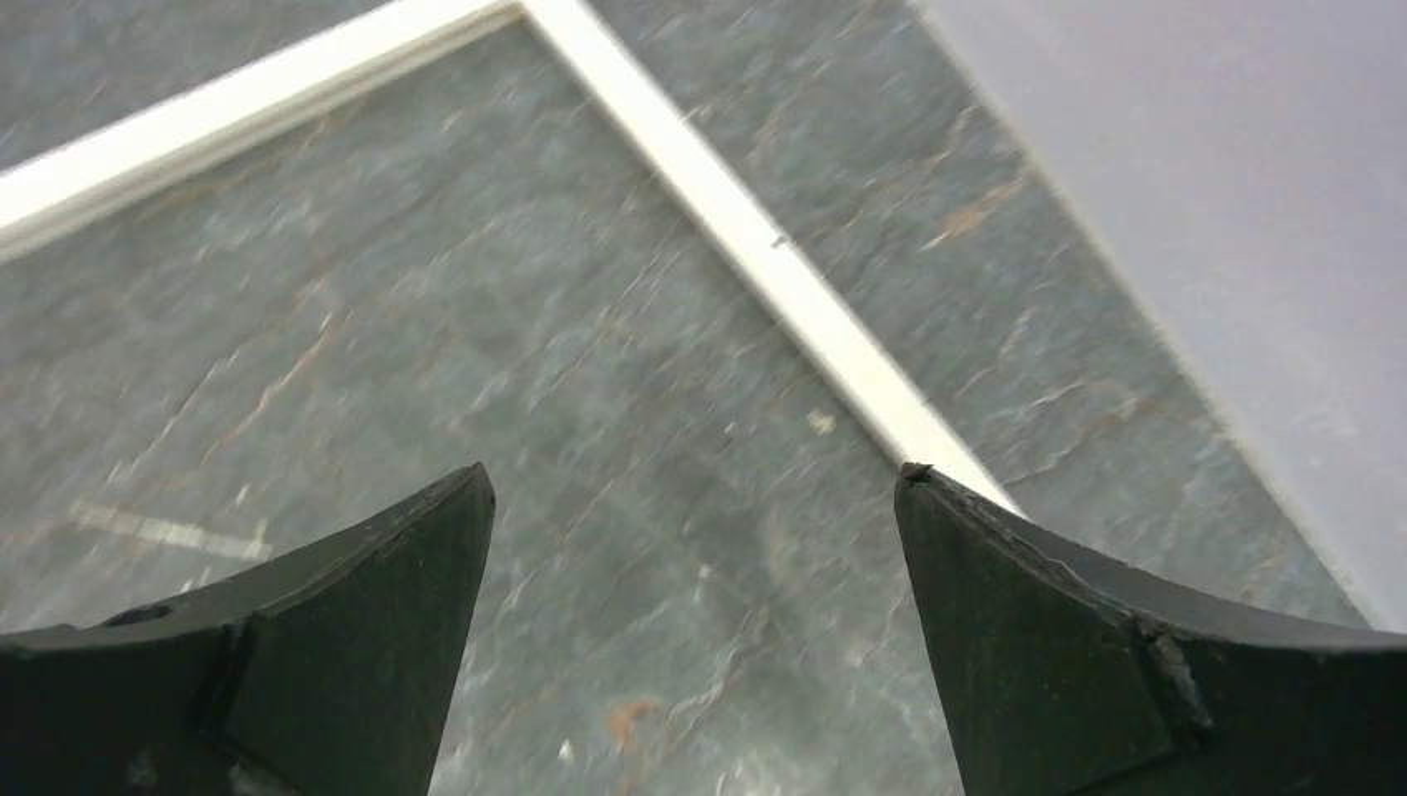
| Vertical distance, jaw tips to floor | 11.0 centimetres |
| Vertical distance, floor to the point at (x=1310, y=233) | 4.7 centimetres |
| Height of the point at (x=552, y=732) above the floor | 0.0 centimetres |
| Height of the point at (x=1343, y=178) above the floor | 6.7 centimetres |
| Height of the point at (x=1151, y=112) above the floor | 3.1 centimetres |
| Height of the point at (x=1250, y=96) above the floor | 6.3 centimetres |
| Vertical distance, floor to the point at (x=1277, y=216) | 4.2 centimetres |
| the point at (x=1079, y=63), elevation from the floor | 1.9 centimetres |
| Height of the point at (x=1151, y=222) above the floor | 0.0 centimetres |
